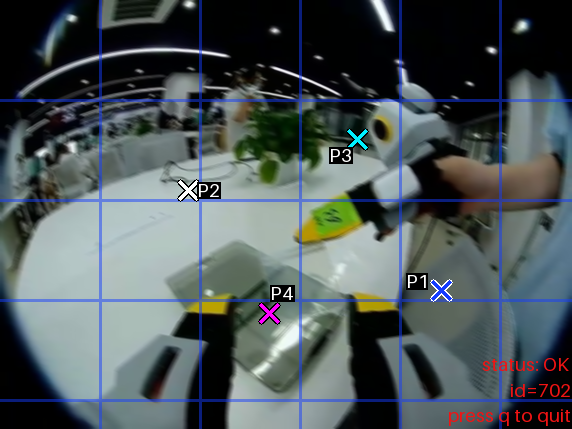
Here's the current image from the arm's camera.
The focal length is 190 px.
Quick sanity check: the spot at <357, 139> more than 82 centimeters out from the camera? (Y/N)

Y

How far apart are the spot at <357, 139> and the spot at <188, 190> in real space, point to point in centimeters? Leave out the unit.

181.4

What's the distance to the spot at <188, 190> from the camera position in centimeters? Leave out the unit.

60.8

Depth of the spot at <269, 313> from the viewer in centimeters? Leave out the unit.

24.8

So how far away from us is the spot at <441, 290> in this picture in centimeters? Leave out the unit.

20.5

